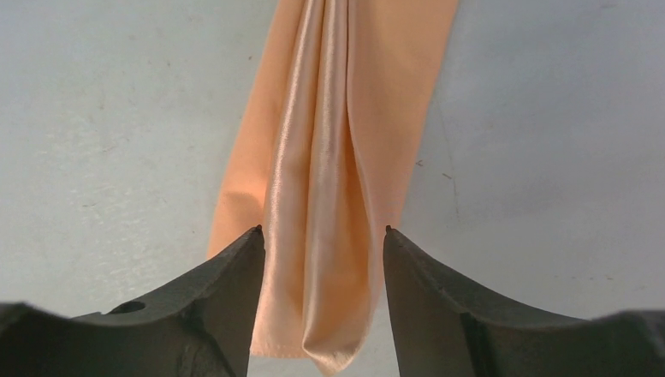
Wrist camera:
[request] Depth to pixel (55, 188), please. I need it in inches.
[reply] 7in or so.
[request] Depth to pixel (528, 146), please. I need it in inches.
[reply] 9in or so.
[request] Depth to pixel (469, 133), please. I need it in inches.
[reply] 8in or so.
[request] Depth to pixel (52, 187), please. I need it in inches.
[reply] 7in or so.
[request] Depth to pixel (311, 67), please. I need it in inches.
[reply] 7in or so.
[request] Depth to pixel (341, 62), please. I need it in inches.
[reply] 7in or so.
